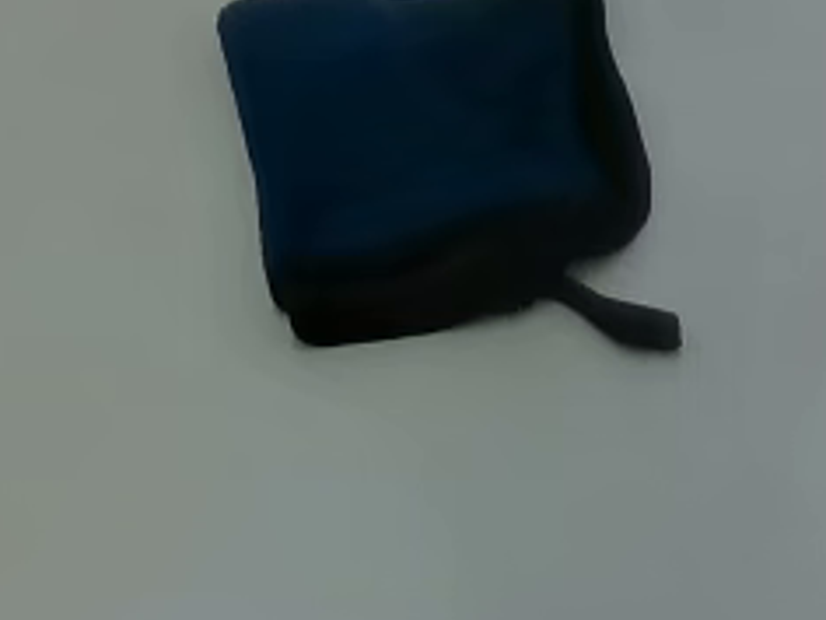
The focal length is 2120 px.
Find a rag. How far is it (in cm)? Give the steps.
Pixel: (428, 145)
Endpoints: (260, 213), (638, 139)
Size in the image = √((638 - 260)² + (213 - 139)²) = 385 px
True size ≈ 10.5 cm
Distance = focal length · true size / size in the image = 2120 · 10.5 / 385 = 57.8 cm
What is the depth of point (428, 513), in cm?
53.9
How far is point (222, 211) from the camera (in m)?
0.59
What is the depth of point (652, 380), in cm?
55.5
